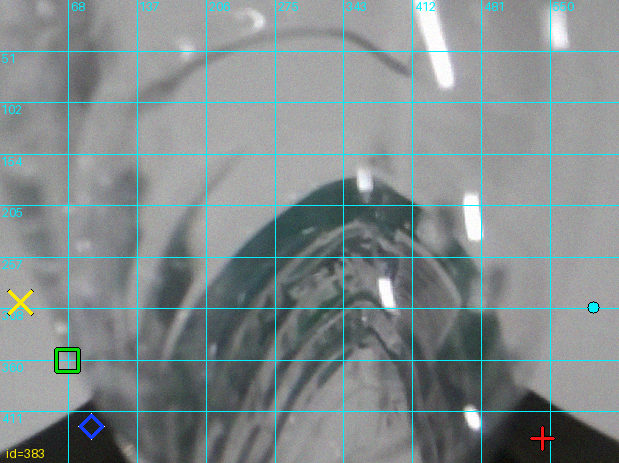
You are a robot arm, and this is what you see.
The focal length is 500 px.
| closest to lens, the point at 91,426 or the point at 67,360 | point at 91,426 |
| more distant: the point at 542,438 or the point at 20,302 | point at 20,302 |
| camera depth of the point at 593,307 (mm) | 325 |
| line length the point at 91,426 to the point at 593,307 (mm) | 331 |
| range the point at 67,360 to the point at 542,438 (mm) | 374 |
